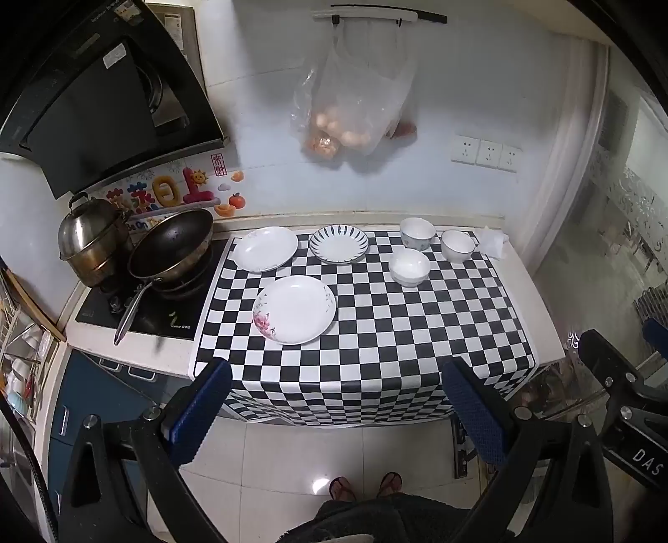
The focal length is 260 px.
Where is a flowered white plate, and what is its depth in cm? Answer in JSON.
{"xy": [294, 309], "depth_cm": 59.4}
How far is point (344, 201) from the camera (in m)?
0.771
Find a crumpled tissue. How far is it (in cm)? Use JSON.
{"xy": [493, 244], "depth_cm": 70.9}
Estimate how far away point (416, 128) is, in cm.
57.1
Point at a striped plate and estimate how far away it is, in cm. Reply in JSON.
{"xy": [339, 244], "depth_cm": 75.7}
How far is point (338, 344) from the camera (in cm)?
53.7
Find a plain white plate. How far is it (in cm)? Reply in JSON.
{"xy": [265, 249], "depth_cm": 75.8}
